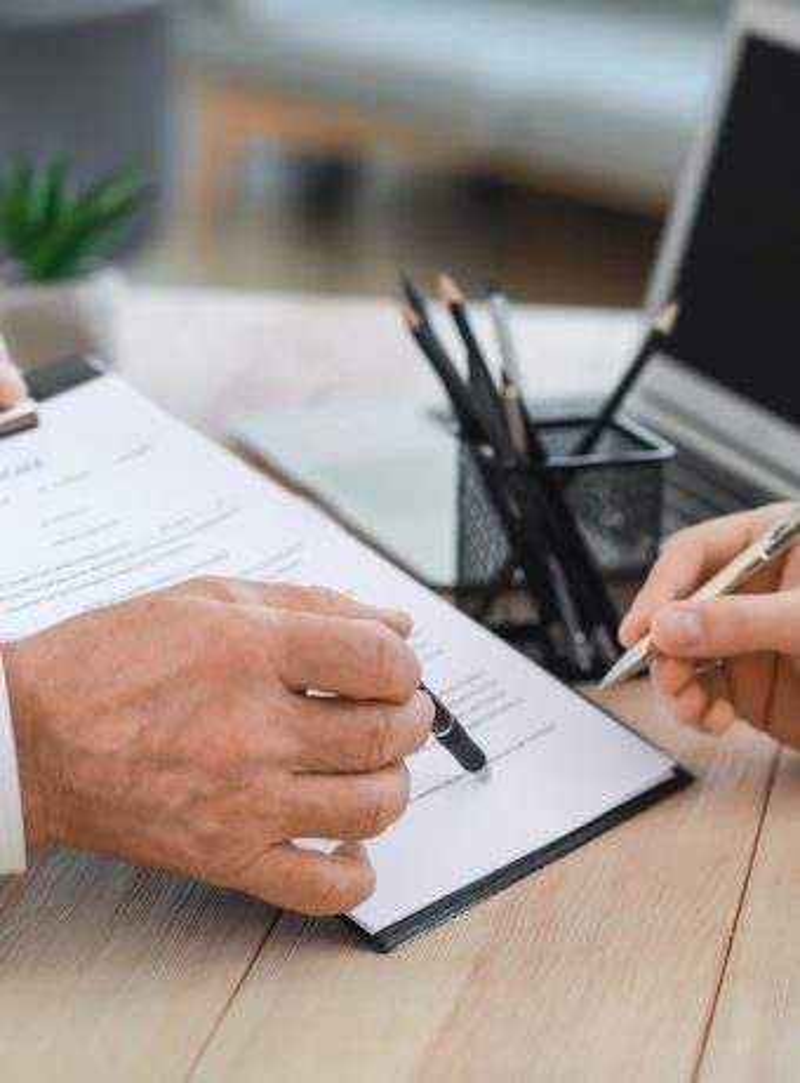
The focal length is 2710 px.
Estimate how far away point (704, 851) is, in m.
1.18
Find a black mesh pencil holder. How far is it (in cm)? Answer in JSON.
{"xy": [589, 497], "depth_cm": 132.0}
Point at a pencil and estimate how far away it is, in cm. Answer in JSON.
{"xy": [476, 366], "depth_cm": 130.0}
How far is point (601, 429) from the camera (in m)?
1.35
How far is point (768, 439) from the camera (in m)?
1.53
